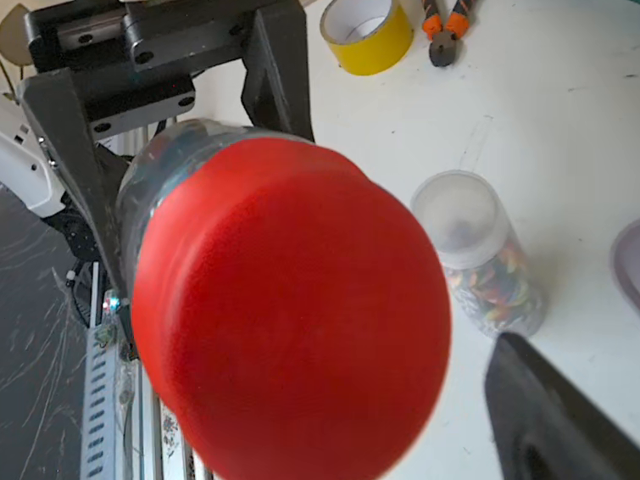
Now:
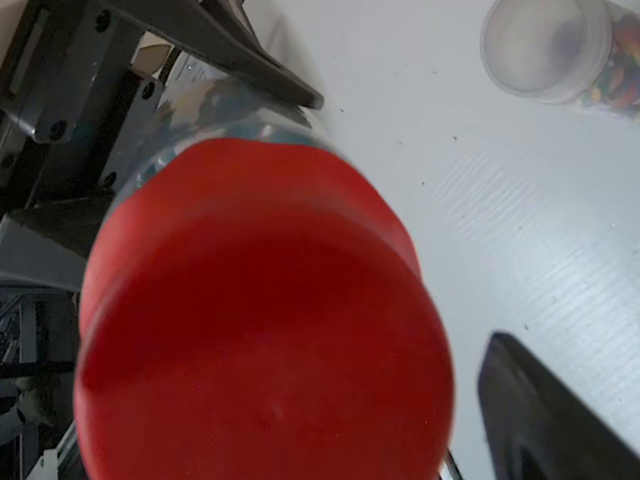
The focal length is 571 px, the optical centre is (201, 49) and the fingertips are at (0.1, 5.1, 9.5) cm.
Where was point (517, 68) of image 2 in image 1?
[431, 232]
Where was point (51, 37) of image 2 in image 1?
[194, 5]
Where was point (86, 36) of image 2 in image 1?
[217, 27]
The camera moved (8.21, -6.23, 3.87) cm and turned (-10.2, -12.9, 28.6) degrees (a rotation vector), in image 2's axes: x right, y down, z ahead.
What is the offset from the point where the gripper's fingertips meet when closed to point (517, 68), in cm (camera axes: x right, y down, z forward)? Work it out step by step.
Match in image 1: (431, 232)
Lens distortion: small
Without the rotation = (431, 232) rotated by (10.2, 12.9, -28.6) degrees = (630, -33)
Parallax in x = 630 − 517 = 113 px
Pixels from centre = 630 − 201 = 429 px
Depth = (focal length × move right − pixels from centre × move ahead) / parallax = (571 × 8.21 − 429 × 3.87) / 113 = (4687.91 − 1660.23) / 113 = 3027.68 / 113 = 26.8 cm
Right of the camera = (x − centre x) × depth / focal length = (517 − 201) × 26.8 / 571 = 14.8 cm
Down from the camera = (y − centre y) × depth / focal length = (68 − 49) × 26.8 / 571 = 0.9 cm
From the fingertips = (right, down, depth) − fingertips = (14.8, 0.9, 26.8) − (0.1, 5.1, 9.5) = (14.7, -4.2, 17.3) cm
Between the fingers? no
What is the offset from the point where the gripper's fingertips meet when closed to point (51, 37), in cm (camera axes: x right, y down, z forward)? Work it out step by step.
Match in image 1: (194, 5)
Lens distortion: small
Without the rotation = (194, 5) rotated by (10.2, 12.9, -28.6) degrees = (274, -121)
Parallax in x = 274 − 51 = 223 px
Pixels from centre = 274 − 201 = 73 px
Depth = (focal length × move right − pixels from centre × move ahead) / parallax = (571 × 8.21 − 73 × 3.87) / 223 = (4687.91 − 282.51) / 223 = 4405.4 / 223 = 19.8 cm
Right of the camera = (x − centre x) × depth / focal length = (51 − 201) × 19.8 / 571 = -5.2 cm
Down from the camera = (y − centre y) × depth / focal length = (37 − 49) × 19.8 / 571 = -0.4 cm
From the fingertips = (right, down, depth) − fingertips = (-5.2, -0.4, 19.8) − (0.1, 5.1, 9.5) = (-5.3, -5.5, 10.3) cm
Between the fingers? no
